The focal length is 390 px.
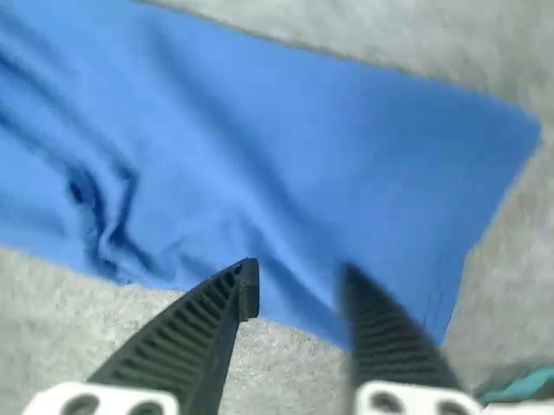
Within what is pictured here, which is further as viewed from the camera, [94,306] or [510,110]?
[94,306]

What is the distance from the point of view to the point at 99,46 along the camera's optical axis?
0.183 metres

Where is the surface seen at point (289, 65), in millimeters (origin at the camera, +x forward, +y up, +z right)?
(187, 68, 2)

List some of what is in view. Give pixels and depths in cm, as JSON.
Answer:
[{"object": "teal scrap", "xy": [520, 381], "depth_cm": 24.4}, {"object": "blue shirt", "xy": [286, 146], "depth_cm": 19.9}]

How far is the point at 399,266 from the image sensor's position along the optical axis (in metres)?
0.220

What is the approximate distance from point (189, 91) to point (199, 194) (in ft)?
0.173

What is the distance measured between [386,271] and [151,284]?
0.134m

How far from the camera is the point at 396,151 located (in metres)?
0.200

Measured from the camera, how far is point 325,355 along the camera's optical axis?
0.240 m

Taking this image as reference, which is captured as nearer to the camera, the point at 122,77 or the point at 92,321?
the point at 122,77

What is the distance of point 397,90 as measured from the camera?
19.1 cm

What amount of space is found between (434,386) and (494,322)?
18.3 centimetres

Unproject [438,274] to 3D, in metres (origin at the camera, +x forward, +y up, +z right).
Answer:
(0.222, -0.038, 0.087)

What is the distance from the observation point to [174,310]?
0.101m

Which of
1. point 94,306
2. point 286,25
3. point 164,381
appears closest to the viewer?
point 164,381

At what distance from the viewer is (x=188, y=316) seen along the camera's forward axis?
99 mm

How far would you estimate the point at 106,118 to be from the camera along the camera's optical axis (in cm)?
19.3

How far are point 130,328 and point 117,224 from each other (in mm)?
67
